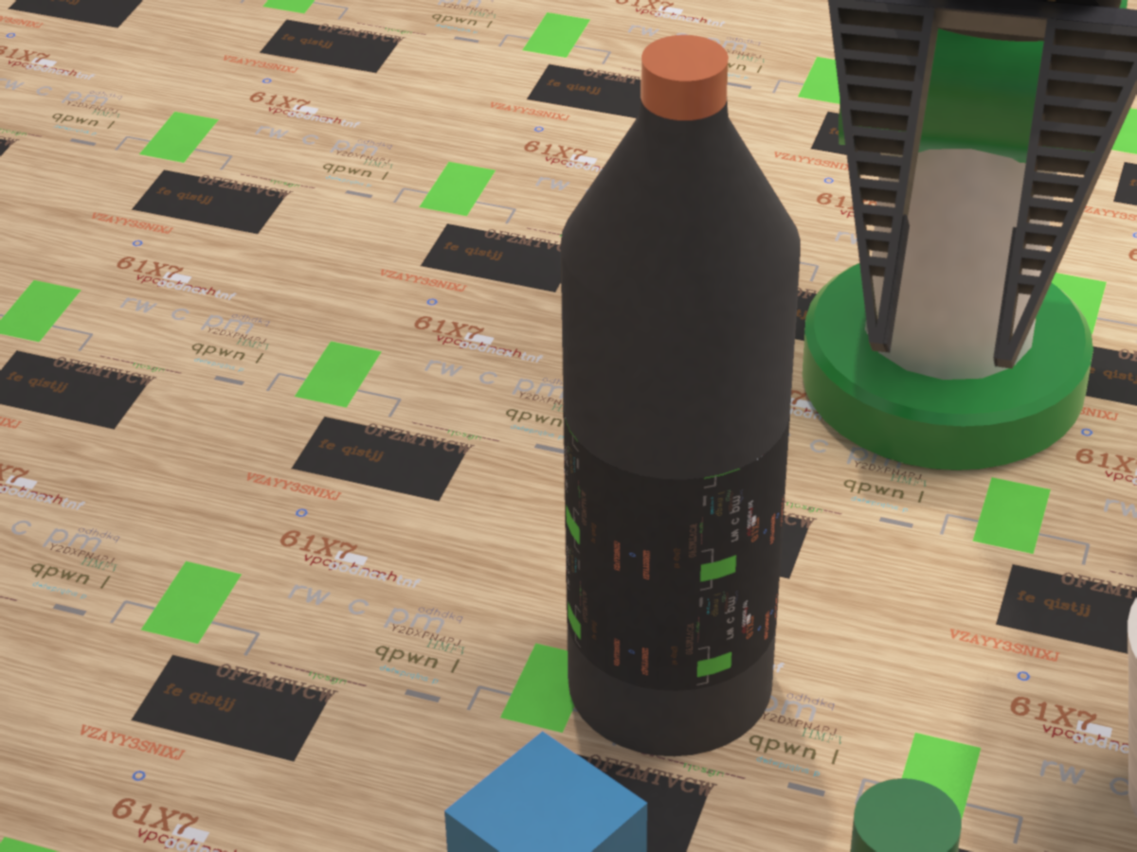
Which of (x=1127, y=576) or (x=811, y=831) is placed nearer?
(x=811, y=831)

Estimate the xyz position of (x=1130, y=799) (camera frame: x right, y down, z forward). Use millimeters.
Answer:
(228, 152, 957)

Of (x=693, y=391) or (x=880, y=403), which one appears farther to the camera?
(x=880, y=403)

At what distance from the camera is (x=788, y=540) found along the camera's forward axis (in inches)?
42.56

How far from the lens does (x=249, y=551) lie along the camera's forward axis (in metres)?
1.079

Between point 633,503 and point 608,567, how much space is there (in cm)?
4.0

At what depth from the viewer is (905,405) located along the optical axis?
1098 mm

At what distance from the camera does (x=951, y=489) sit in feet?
3.627

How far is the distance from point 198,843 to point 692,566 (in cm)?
23.0

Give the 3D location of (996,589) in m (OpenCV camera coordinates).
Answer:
(0.191, 0.073, 1.055)

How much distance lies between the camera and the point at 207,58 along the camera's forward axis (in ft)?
4.601

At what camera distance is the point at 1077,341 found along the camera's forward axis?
44.60 inches

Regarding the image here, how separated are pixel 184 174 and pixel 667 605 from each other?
50.6 centimetres

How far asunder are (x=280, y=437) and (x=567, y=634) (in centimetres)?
21.5

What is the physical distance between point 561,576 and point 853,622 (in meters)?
0.132

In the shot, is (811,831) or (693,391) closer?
(693,391)

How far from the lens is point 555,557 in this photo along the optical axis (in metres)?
1.074

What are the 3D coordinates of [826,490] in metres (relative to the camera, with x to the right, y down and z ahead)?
(0.121, 0.030, 1.106)

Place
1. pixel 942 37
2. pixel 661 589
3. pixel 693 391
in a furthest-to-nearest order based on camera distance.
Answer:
pixel 942 37 → pixel 661 589 → pixel 693 391

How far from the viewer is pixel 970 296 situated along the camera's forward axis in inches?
42.54

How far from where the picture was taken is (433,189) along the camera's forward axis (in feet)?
4.253

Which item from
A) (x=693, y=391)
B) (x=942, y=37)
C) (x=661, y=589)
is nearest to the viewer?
(x=693, y=391)

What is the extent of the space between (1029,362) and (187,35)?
57.8cm
